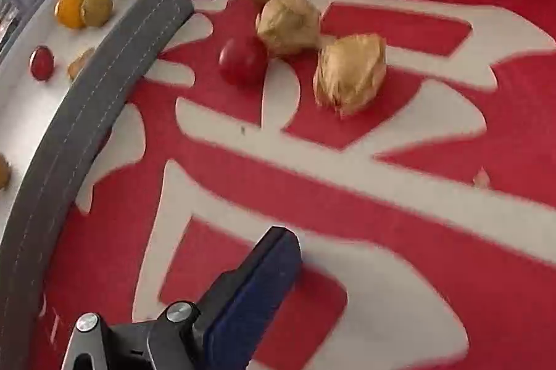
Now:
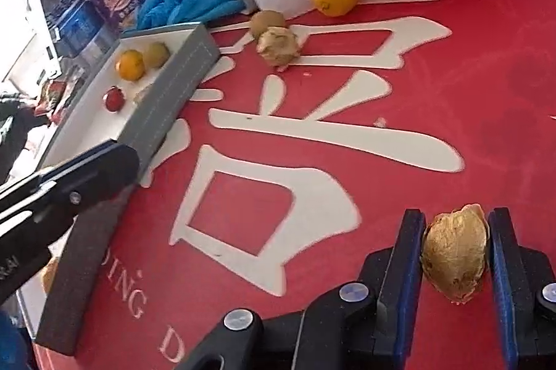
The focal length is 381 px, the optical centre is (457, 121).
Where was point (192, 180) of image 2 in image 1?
[156, 221]
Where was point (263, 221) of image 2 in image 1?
[297, 324]
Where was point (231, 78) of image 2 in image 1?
[208, 52]
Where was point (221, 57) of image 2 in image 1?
[193, 14]
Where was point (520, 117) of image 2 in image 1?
out of view
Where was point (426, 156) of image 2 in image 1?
out of view
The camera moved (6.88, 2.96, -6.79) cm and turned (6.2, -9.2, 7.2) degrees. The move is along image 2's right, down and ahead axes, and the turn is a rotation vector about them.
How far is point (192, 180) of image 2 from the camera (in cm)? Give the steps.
In image 1: (156, 221)
Lens distortion: too large to triangulate
Depth by eye ≈ 19.1 cm
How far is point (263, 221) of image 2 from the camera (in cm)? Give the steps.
In image 1: (297, 324)
Lens distortion: too large to triangulate
Depth by eye ≈ 16.4 cm
